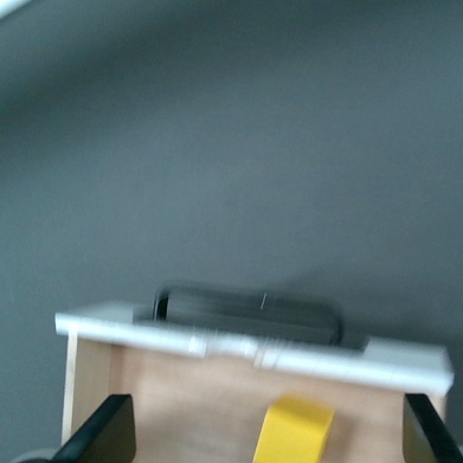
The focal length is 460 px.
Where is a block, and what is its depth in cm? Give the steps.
Position in the image: (293, 439)
Opposite edges: (260, 429), (323, 450)
Apparent span = sqrt((323 - 260)**2 + (450 - 429)**2) = 66 px
Actual span ~ 5.4 cm
Distance = focal length * actual span / apparent span = 460 * 5.4 / 66 = 37.6 cm
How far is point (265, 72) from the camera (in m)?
0.497
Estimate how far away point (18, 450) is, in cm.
61.7
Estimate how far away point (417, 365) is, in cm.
33.7
